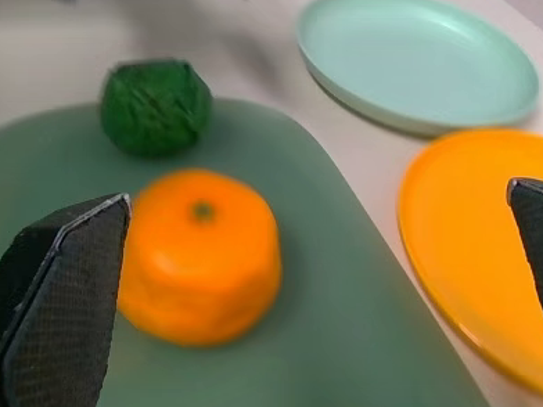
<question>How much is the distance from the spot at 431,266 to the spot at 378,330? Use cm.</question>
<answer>5.1cm</answer>
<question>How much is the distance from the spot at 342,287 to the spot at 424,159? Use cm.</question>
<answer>11.2cm</answer>
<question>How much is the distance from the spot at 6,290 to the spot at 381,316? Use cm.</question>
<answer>22.6cm</answer>
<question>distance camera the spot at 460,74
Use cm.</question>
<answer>45.0cm</answer>
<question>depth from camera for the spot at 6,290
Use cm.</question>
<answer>6.6cm</answer>
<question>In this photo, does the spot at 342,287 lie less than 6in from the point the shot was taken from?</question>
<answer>No</answer>
